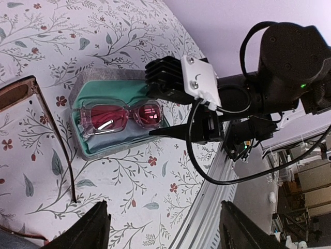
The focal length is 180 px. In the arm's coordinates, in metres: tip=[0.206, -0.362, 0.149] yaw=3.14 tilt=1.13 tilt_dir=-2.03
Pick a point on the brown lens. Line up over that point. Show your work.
Brown lens: pixel (13, 95)
Where the gripper would land: (85, 205)
Error right in the image ≈ -0.120 m
Error up in the image ≈ 0.096 m
Image right, in the arm's axes = (cos(yaw), sin(yaw)) = (cos(3.14), sin(3.14)) = (-1.000, 0.002)
Image up, in the arm's axes = (-sin(yaw), cos(yaw)) = (-0.002, -1.000)
Move = error right · image right + error up · image up = -0.120 · (-1.000, 0.002) + 0.096 · (-0.002, -1.000) = (0.120, -0.096) m
New position = tip + move = (0.206, -0.362) + (0.120, -0.096) = (0.326, -0.458) m
Distance to move = √(0.120² + (-0.096)²) = 0.154 m
Lined up to begin with (within 0.02 m)? 0.154 ≥ 0.02, so no
